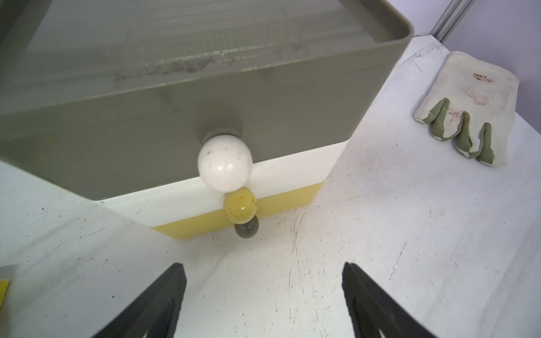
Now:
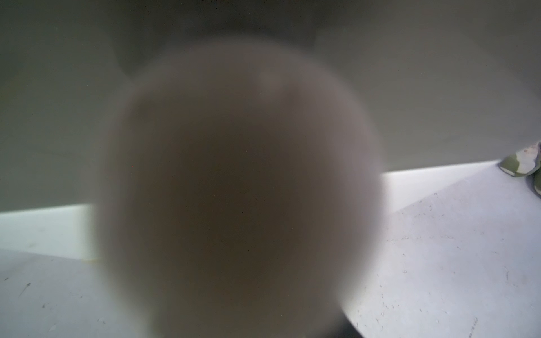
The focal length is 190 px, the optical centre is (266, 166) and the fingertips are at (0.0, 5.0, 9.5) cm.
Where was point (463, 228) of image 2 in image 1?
[401, 184]
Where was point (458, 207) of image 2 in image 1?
[397, 170]
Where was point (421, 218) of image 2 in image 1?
[369, 182]
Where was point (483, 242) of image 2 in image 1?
[415, 191]
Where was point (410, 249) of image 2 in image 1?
[361, 204]
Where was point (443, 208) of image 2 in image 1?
[386, 172]
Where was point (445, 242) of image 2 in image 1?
[387, 195]
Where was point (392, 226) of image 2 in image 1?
[347, 189]
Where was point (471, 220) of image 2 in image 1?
[407, 177]
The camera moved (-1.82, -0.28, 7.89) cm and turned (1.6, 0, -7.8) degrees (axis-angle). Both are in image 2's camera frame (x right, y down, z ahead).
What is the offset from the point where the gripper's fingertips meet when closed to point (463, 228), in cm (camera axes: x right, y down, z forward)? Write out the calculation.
In image 1: (401, 184)
Lens distortion: small
Without the rotation = (401, 184) rotated by (-1.6, 0, 7.8) degrees = (398, 208)
Disparity in x = 398 − 463 = -65 px
Pixels from centre = 398 − 266 = 132 px
Depth = (focal length × move right − pixels from centre × move ahead) / disparity = (190 × (-1.82) − 132 × 7.89) / (-65) = (-345.8 − 1041.48) / (-65) = -1387.28 / (-65) = 21.3 cm
Right of the camera ≈ 22.3 cm
Down from the camera ≈ 6.6 cm
From the fingertips = (right, down, depth) − fingertips = (22.3, 6.6, 21.3) − (0.0, 5.0, 9.5) = (22.3, 1.6, 11.8) cm
Is that point where the fingertips would close? no
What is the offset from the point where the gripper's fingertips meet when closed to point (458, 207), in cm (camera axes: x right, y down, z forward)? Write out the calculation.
In image 1: (397, 170)
Lens distortion: small
Without the rotation = (397, 170) rotated by (-1.6, 0, 7.8) degrees = (395, 193)
Disparity in x = 395 − 458 = -63 px
Pixels from centre = 395 − 266 = 129 px
Depth = (focal length × move right − pixels from centre × move ahead) / disparity = (190 × (-1.82) − 129 × 7.89) / (-63) = (-345.8 − 1017.81) / (-63) = -1363.61 / (-63) = 21.6 cm
Right of the camera ≈ 21.9 cm
Down from the camera ≈ 4.4 cm
From the fingertips = (right, down, depth) − fingertips = (21.9, 4.4, 21.6) − (0.0, 5.0, 9.5) = (21.9, -0.6, 12.1) cm
Is that point where the fingertips would close? no
